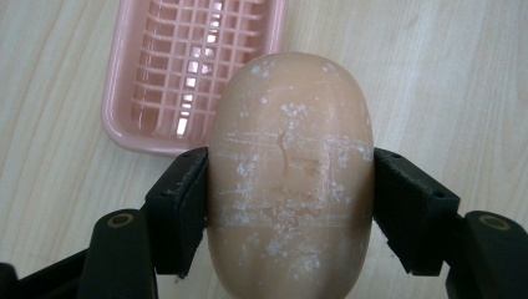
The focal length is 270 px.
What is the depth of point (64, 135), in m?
0.168
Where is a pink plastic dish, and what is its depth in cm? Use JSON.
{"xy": [186, 40], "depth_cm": 15.4}
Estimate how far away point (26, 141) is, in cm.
16.8
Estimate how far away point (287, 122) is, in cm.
7.7
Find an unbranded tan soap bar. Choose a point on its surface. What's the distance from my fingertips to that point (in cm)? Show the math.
Where the fingertips would meet: at (288, 165), depth ~ 11.2 cm
Unbranded tan soap bar: at (290, 176), depth ~ 7.6 cm
Ahead = object depth - fingertip depth = 7.6 - 11.2 = -3.6 cm
Right of the fingertips ~ -0.3 cm
Down from the fingertips ~ 0.1 cm
Straight-line distance = sqrt(ahead**2 + right**2 + down**2) = sqrt((-3.6)**2 + (-0.3)**2 + 0.1**2) = 3.6 cm
